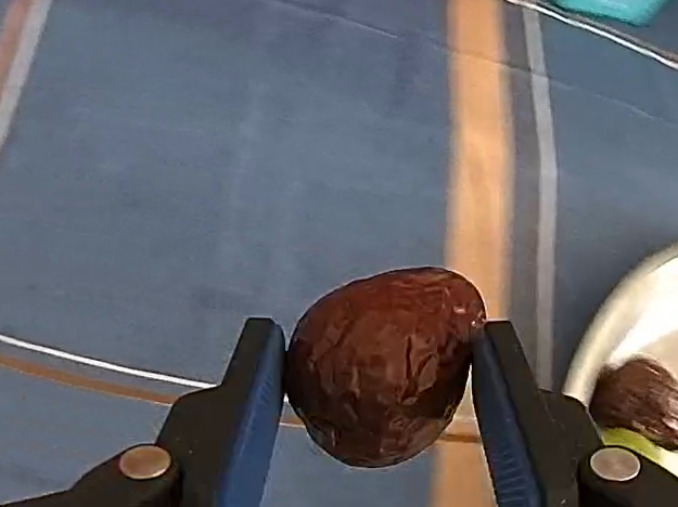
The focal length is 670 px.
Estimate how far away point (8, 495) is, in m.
0.184
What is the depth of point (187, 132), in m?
0.263
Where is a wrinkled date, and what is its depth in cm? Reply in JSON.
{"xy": [380, 354], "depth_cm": 11.1}
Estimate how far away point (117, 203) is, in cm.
24.3
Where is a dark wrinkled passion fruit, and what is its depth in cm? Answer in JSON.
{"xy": [639, 399], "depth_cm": 24.3}
